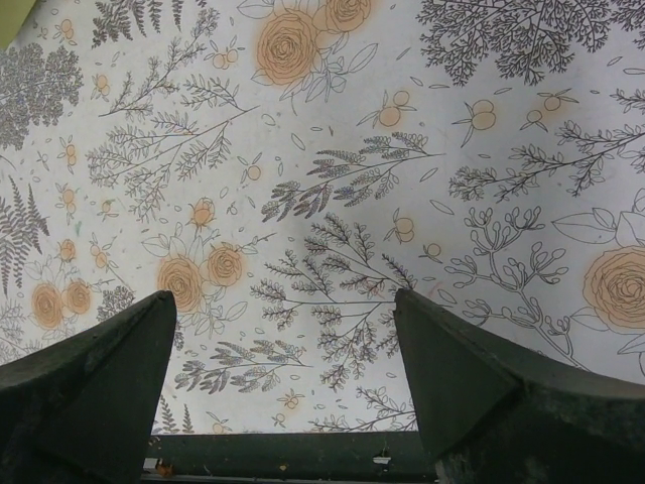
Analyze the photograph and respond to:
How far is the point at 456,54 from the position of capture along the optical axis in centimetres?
22.9

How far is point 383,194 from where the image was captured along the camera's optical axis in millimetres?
247

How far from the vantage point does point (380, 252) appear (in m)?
0.249

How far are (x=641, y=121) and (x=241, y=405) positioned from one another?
26.9 centimetres

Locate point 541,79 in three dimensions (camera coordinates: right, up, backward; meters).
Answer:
(0.104, 0.078, -0.217)

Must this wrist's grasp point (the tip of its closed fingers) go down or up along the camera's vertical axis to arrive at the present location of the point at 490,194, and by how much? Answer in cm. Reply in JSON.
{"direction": "up", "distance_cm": 4.4}

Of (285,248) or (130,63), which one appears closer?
(285,248)

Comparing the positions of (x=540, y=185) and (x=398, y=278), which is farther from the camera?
(x=398, y=278)

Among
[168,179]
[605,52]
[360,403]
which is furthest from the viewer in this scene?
[168,179]

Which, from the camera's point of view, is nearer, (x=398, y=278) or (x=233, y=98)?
(x=398, y=278)

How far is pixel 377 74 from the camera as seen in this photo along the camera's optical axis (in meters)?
0.243

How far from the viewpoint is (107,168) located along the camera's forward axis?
0.318 meters

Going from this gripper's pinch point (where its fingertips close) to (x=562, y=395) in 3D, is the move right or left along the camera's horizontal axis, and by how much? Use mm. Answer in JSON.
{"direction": "right", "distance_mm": 47}

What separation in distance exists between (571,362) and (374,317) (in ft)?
0.323

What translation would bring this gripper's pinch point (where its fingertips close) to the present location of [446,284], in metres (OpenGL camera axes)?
(0.079, -0.003, -0.090)

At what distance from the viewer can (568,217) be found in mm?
216

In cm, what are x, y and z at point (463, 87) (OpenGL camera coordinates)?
(7.1, 7.9, -22.9)

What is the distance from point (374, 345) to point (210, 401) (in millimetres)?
129

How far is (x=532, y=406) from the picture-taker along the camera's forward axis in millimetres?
69

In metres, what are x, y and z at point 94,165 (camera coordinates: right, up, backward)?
(-0.177, 0.059, -0.323)

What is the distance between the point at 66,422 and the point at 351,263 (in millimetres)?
193

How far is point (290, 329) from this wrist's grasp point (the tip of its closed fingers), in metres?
0.129

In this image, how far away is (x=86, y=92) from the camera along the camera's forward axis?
1.051 ft

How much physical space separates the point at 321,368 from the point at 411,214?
108 mm

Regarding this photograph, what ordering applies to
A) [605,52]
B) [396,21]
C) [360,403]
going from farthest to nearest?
1. [360,403]
2. [396,21]
3. [605,52]

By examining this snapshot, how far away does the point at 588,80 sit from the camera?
21.0 centimetres

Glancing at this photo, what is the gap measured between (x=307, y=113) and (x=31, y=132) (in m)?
0.252
